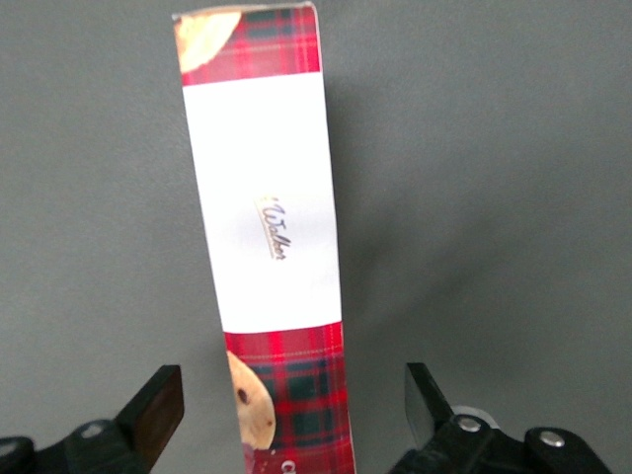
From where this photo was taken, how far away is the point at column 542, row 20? 18.2 centimeters
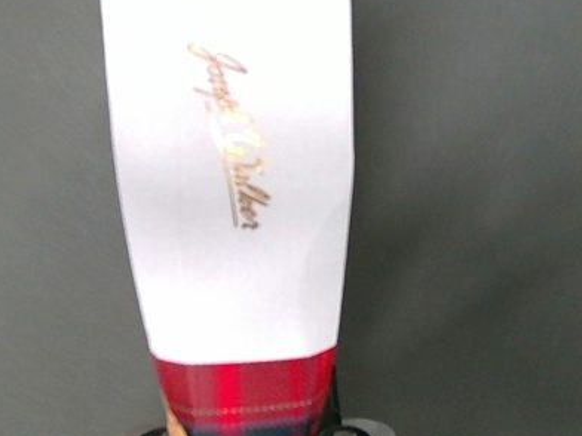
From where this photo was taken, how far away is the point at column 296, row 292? 11.0 centimeters
